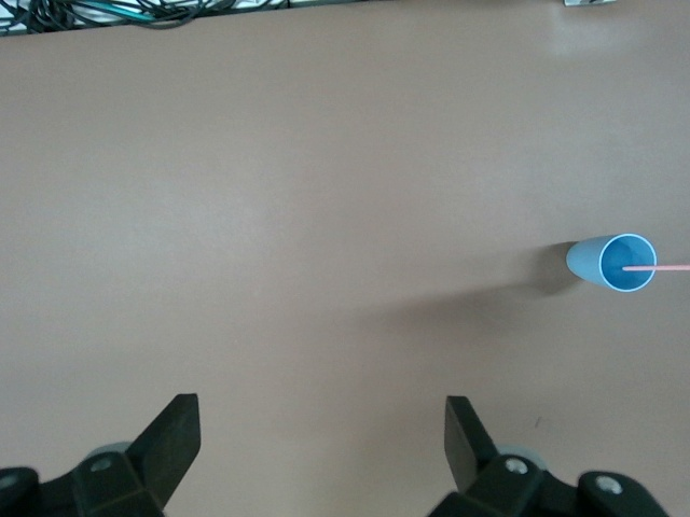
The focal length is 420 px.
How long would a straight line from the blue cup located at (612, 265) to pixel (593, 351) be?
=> 146 millimeters
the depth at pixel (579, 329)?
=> 653 millimeters
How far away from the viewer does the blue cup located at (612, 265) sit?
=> 606 millimeters
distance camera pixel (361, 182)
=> 632 millimeters
